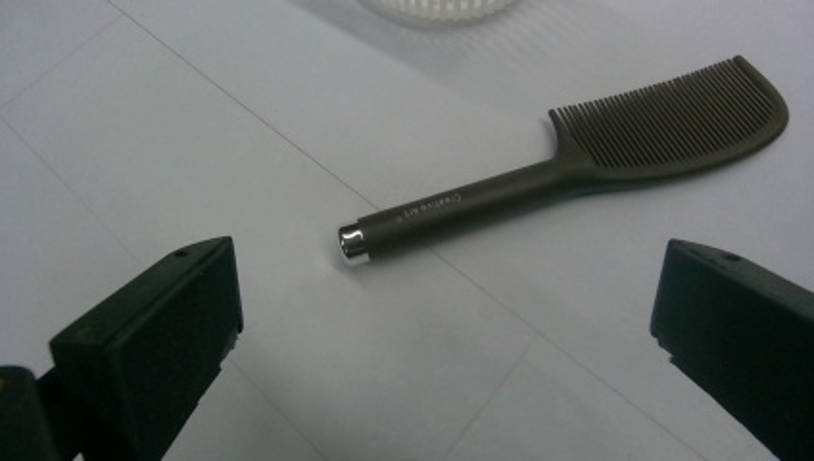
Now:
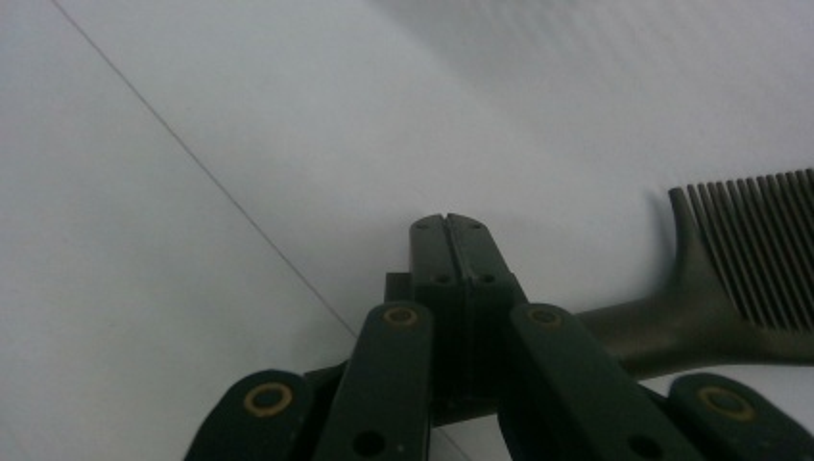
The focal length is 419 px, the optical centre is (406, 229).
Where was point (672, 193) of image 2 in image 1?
[550, 112]
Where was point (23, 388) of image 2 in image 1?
hidden
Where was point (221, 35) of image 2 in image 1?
[291, 73]
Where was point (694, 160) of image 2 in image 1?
[562, 100]
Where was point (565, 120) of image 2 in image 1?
[488, 90]
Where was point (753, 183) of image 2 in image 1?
[592, 103]
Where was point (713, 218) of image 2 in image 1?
[573, 120]
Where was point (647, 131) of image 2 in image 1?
[534, 90]
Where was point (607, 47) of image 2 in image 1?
[505, 53]
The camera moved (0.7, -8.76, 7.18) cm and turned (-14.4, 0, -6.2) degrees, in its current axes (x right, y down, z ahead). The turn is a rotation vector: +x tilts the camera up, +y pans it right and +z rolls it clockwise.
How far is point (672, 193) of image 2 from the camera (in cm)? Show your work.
Same point in image 1: (550, 112)
Lens distortion: small
Corrected for the turn = (550, 112) rotated by (14.4, 0, 6.2) degrees = (584, 6)
Shift in y = 6 - 193 = -187 px
Pixels from centre = 6 - 229 = -223 px
Depth = (focal length * move down - pixels from centre * move ahead) / shift = (419 * (-8.76) - (-223) * 7.18) / (-187) = (-3670.44 - (-1601.14)) / (-187) = -2069.3 / (-187) = 11.1 cm
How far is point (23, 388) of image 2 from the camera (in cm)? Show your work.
Same point in image 1: hidden, so can't triangulate
Depth ~ 12.3 cm
